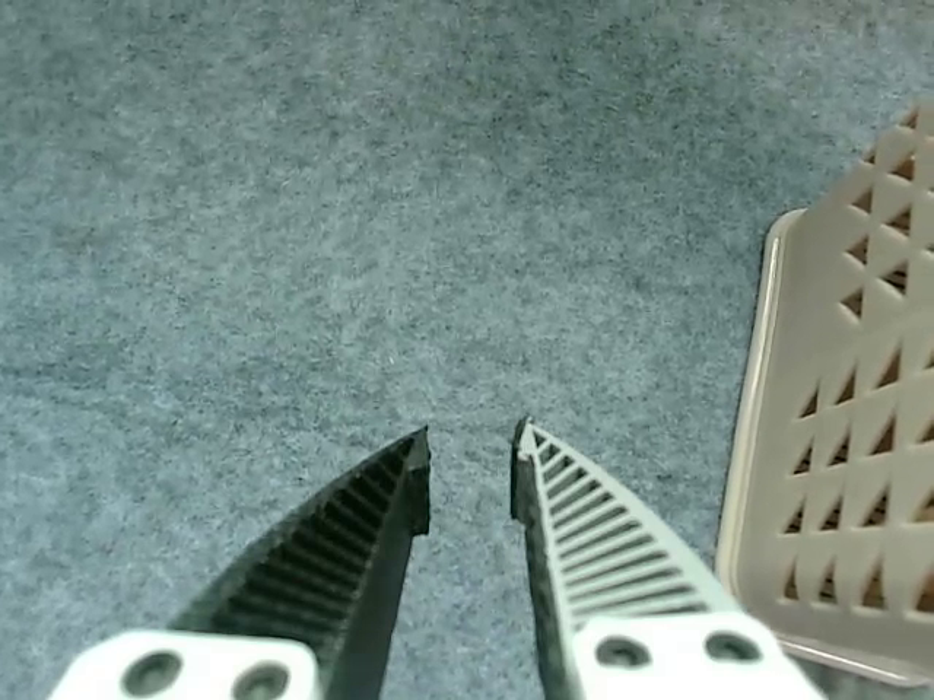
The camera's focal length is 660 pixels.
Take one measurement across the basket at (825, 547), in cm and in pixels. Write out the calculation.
Real size ≈ 13.2 cm
Edges: (825, 197), (825, 662)
Size in pixels = 662 - 197 = 465 px
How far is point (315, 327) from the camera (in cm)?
20.6
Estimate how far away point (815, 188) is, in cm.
23.6
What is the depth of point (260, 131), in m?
0.226
